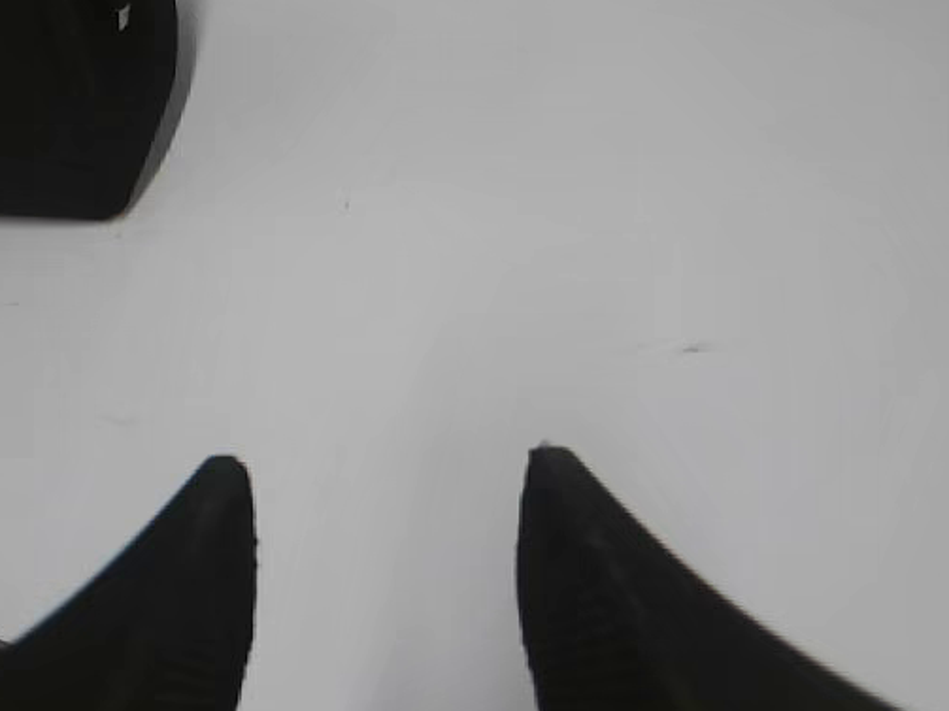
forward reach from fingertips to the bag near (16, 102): 28.7 cm.
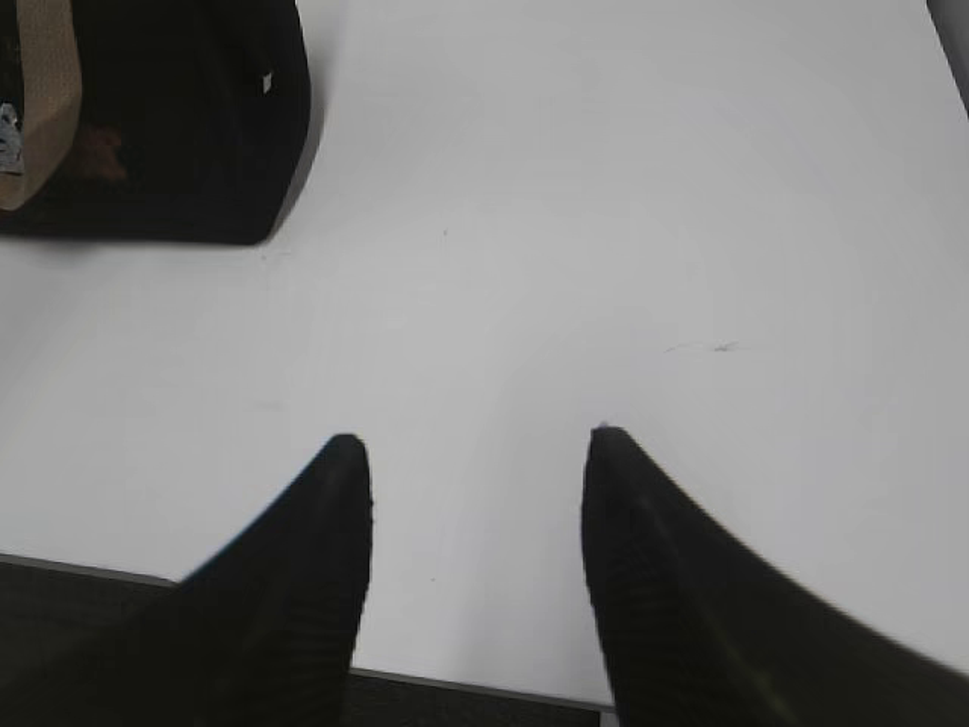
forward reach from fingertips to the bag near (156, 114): 28.7 cm.
